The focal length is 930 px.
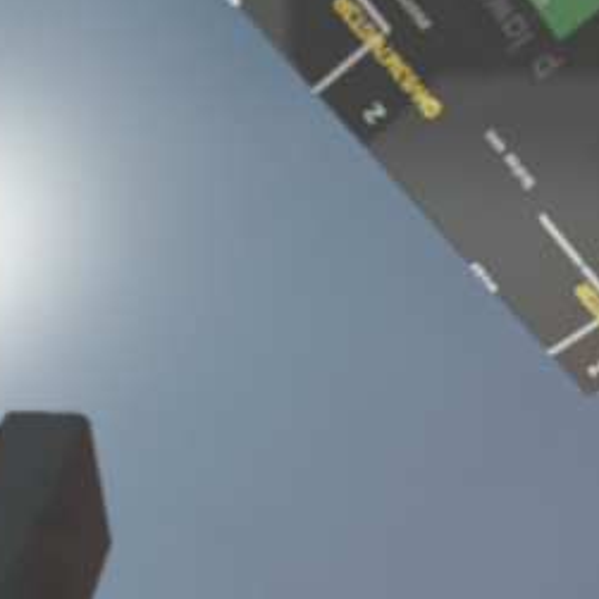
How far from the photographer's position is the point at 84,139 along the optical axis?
0.570 feet

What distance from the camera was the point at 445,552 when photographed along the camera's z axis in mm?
223

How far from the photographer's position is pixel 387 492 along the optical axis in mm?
214

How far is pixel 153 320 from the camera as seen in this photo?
193 mm

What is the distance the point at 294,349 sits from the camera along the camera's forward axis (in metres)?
0.20

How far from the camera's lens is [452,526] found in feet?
0.72

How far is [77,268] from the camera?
0.19 metres

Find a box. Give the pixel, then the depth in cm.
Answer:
(485, 32), 12.0 cm

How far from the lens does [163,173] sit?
6.93 inches
